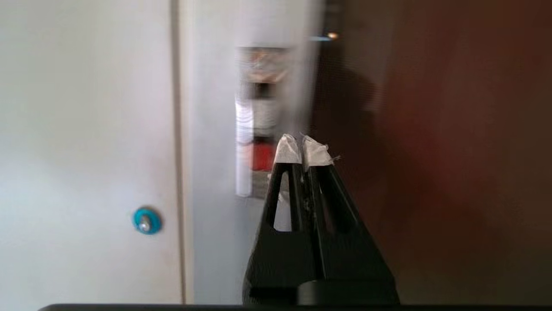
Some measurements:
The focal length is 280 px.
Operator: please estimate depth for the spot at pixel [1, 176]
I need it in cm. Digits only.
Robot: 46.0
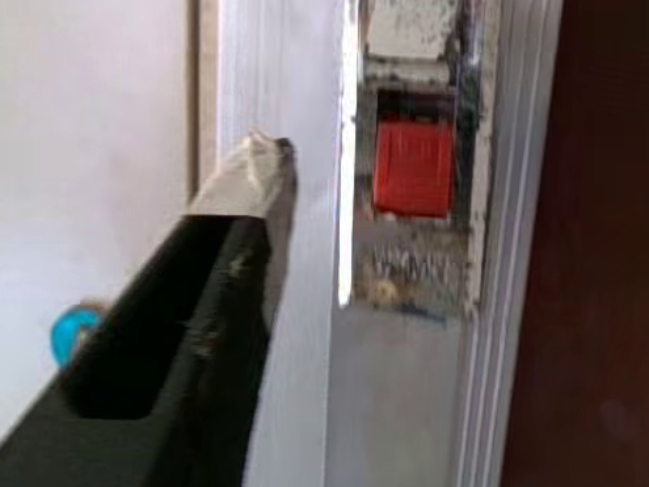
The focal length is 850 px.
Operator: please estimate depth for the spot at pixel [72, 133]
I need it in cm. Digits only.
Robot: 45.2
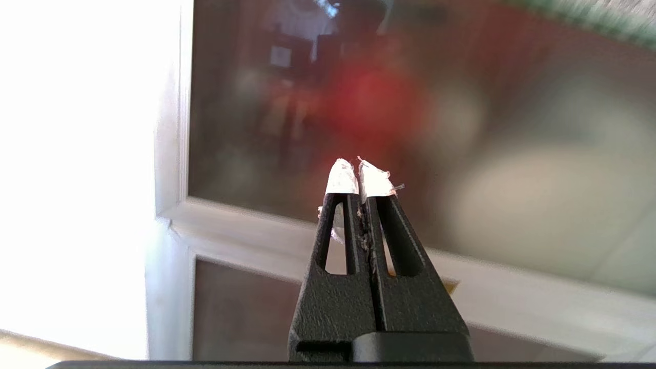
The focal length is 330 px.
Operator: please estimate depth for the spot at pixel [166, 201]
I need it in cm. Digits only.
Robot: 38.9
